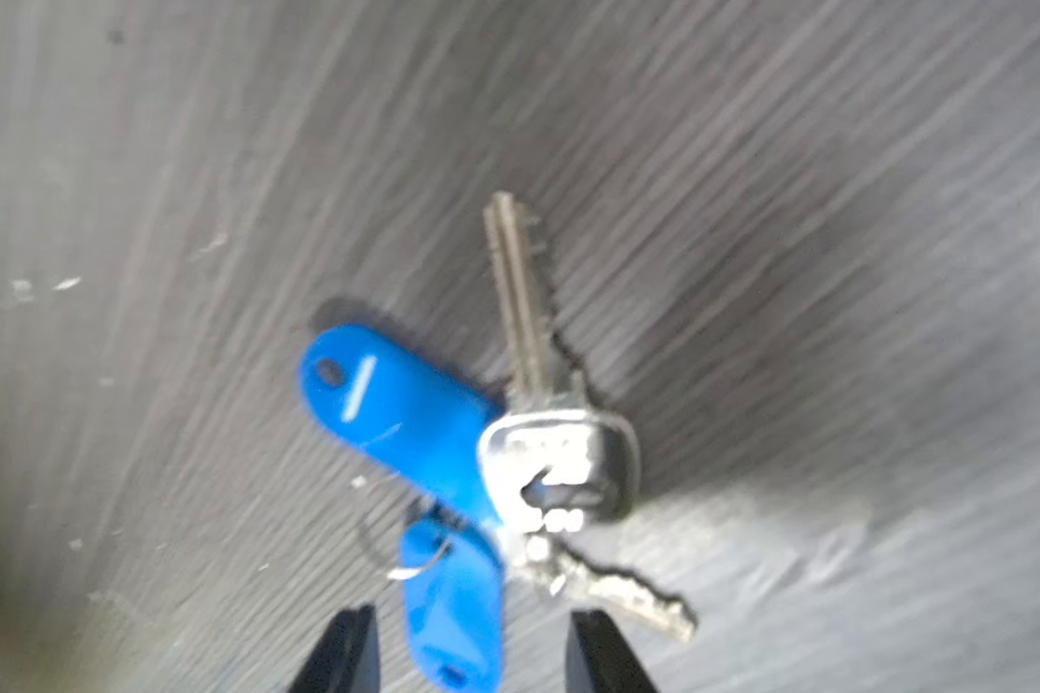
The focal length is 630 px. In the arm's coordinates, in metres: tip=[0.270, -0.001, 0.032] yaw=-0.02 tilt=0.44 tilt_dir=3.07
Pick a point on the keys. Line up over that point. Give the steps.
Keys: pixel (493, 474)
Going straight down, the gripper lands at: (536, 538)
Error right in the picture: about -0.007 m
Error up in the picture: about 0.012 m
Picture right, in the arm's axes = (cos(yaw), sin(yaw)) = (cos(-0.02), sin(-0.02)) = (1.000, -0.020)
Picture up, in the arm's axes = (-sin(yaw), cos(yaw)) = (0.020, 1.000)
Move = error right * picture right + error up * picture up = -0.007 * (1.000, -0.020) + 0.012 * (0.020, 1.000) = (-0.007, 0.012) m
Goal = tip + move = (0.270, -0.001) + (-0.007, 0.012) = (0.263, 0.011) m
Length of the move = sqrt((-0.007)^2 + 0.012^2) = 0.014 m
Lined up to begin with (within 0.02 m)? 0.014 < 0.02, so yes
